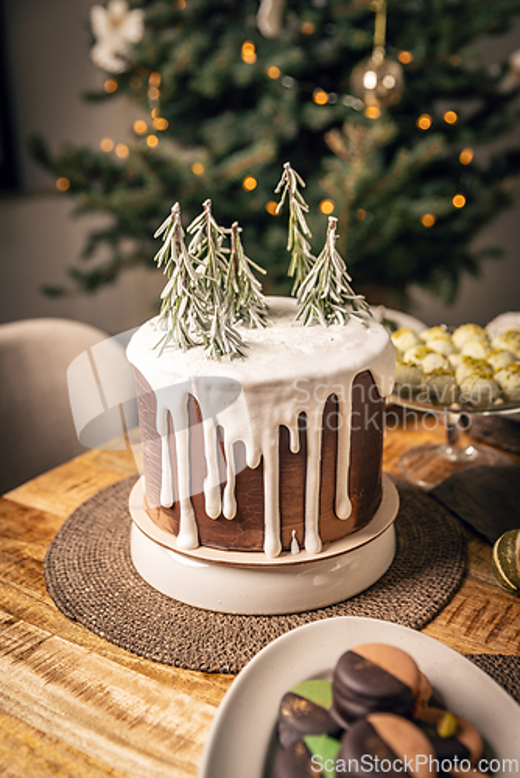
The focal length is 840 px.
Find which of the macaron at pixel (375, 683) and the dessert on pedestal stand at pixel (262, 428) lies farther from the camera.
dessert on pedestal stand
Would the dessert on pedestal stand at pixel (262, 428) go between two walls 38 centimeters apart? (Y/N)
Y
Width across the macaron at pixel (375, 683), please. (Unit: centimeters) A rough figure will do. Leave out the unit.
5
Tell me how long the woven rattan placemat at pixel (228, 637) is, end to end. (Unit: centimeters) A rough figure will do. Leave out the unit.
36
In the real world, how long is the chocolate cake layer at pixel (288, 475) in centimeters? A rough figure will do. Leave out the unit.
20
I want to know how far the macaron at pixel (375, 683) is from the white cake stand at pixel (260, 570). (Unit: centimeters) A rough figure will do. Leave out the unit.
20
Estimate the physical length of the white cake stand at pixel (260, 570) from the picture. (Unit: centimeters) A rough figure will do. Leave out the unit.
22
